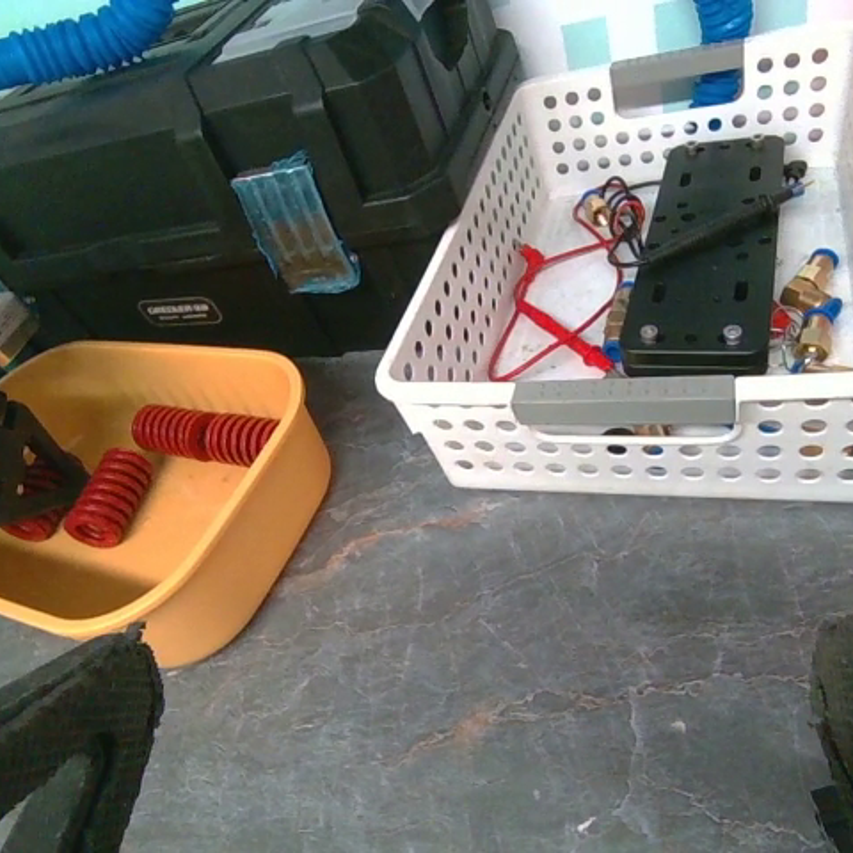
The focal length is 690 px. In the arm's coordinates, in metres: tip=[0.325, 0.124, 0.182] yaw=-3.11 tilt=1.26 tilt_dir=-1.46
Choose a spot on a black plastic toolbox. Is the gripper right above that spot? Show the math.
Black plastic toolbox: pixel (162, 178)
Going straight down, the gripper lands: below the image
Offset right in the image ≈ -0.170 m
Offset up in the image ≈ 0.295 m
Image right, in the arm's axes = (cos(yaw), sin(yaw)) = (cos(-3.11), sin(-3.11)) = (-1.000, -0.032)
Image up, in the arm's axes = (-sin(yaw), cos(yaw)) = (0.032, -1.000)
Move = offset right × image right + offset up × image up = -0.170 × (-1.000, -0.032) + 0.295 × (0.032, -1.000) = (0.179, -0.290) m
Target = tip + move = (0.325, 0.124) + (0.179, -0.290) = (0.504, -0.166) m
Length of the move = √(0.179² + (-0.290)²) = 0.341 m
Lined up (within 0.02 m)? 0.341 ≥ 0.02, so no
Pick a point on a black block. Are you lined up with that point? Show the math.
Black block: pixel (713, 249)
Going straight down, the gripper lands: below the image
Offset right in the image ≈ 0.099 m
Offset up in the image ≈ 0.280 m
Image right, in the arm's axes = (cos(yaw), sin(yaw)) = (cos(-3.11), sin(-3.11)) = (-1.000, -0.032)
Image up, in the arm's axes = (-sin(yaw), cos(yaw)) = (0.032, -1.000)
Move = offset right × image right + offset up × image up = 0.099 × (-1.000, -0.032) + 0.280 × (0.032, -1.000) = (-0.090, -0.283) m
Target = tip + move = (0.325, 0.124) + (-0.090, -0.283) = (0.235, -0.159) m
Length of the move = √((-0.090)² + (-0.283)²) = 0.297 m
Lined up (within 0.02 m)? 0.297 ≥ 0.02, so no
